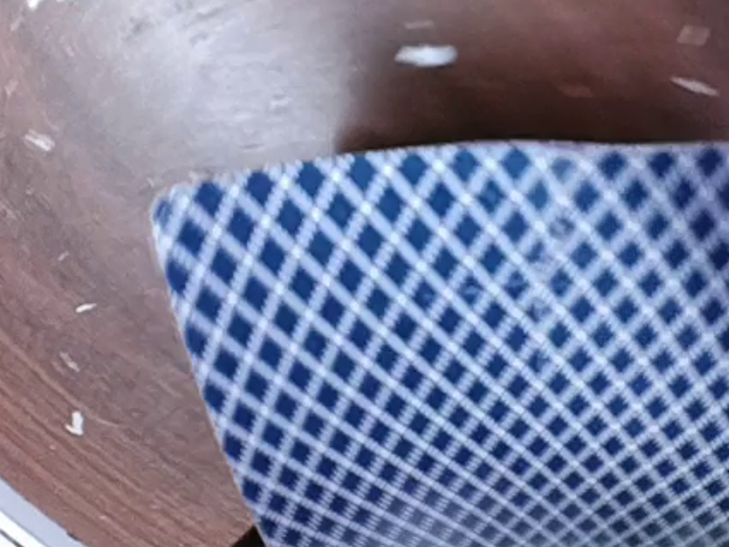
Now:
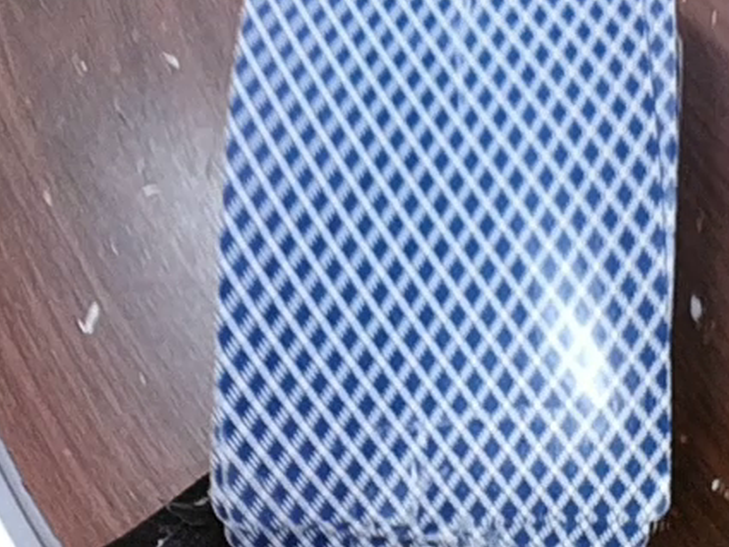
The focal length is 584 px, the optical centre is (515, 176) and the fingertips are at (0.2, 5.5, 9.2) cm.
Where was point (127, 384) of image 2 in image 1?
[140, 473]
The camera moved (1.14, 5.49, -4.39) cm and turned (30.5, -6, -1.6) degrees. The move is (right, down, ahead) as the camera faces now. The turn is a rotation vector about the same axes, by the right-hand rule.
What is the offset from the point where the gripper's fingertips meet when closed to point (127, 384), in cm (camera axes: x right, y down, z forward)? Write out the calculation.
Match in image 1: (140, 473)
Lens distortion: too large to triangulate
Estimated depth ~ 10.0 cm
Right of the camera ~ -8.2 cm
Down from the camera ~ 4.4 cm
From the fingertips = (right, down, depth) - fingertips = (-8.2, 4.4, 10.0) - (0.2, 5.5, 9.2) = (-8.4, -1.1, 0.8) cm
Between the fingers? no
